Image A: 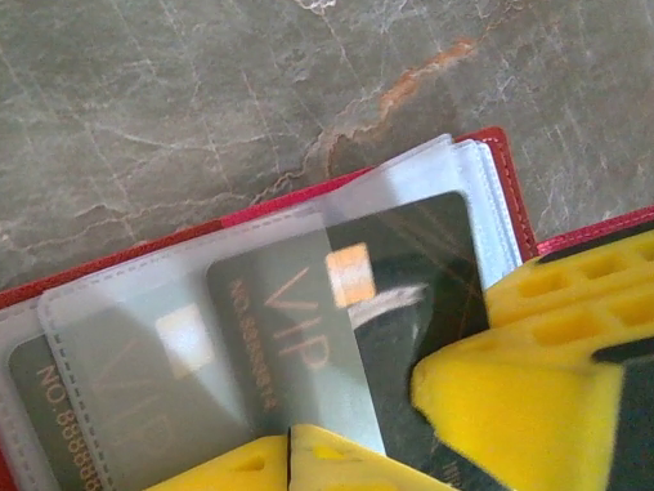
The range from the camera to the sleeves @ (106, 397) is 74 mm.
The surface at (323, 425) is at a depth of 96 mm.
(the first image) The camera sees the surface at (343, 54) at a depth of 130 mm.
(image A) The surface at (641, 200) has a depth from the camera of 237 mm.
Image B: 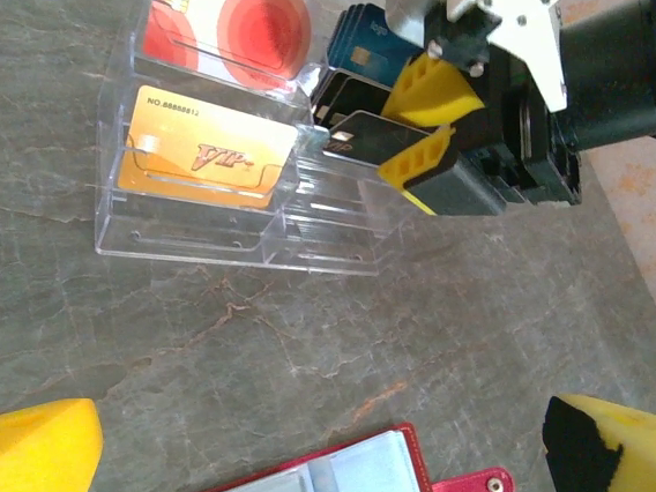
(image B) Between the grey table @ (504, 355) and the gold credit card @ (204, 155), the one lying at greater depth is the grey table.
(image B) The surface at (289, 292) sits 291 mm from the camera.
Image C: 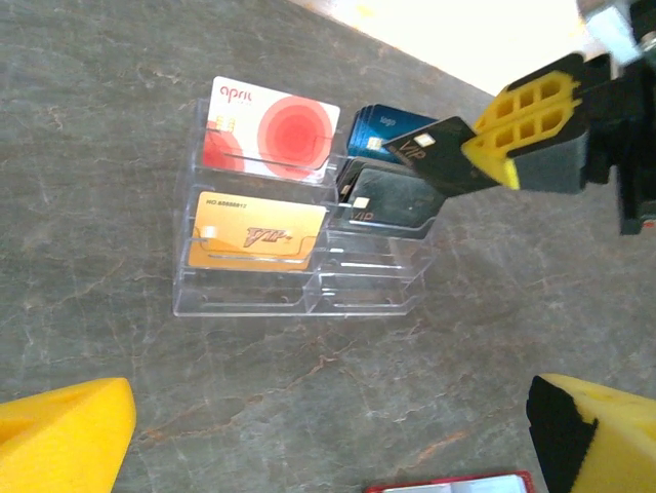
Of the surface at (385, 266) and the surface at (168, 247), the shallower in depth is the surface at (168, 247).
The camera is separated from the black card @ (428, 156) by 258 mm.
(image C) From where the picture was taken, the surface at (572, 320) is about 463 mm away.
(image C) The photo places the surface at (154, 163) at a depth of 318 mm.
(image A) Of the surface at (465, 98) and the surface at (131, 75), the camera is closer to the surface at (131, 75).
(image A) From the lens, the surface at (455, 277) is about 107 mm away.
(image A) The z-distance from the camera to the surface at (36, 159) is 82 mm.
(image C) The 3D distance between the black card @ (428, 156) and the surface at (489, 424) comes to 238 mm.
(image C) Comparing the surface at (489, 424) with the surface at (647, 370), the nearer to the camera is the surface at (489, 424).
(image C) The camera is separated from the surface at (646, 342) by 512 mm.
